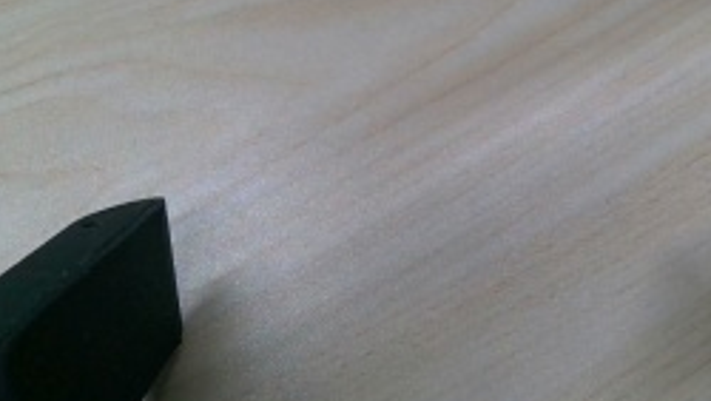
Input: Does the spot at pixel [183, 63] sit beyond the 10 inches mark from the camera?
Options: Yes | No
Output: No
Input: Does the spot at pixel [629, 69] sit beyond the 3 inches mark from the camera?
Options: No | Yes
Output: Yes
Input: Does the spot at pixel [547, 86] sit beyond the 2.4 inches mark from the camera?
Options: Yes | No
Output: Yes
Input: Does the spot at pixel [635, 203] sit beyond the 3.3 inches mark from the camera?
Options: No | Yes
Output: Yes
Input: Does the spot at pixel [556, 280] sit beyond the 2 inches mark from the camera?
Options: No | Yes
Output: Yes
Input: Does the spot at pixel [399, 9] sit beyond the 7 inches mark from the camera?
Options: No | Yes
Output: No
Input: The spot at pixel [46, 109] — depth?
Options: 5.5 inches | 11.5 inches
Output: 5.5 inches
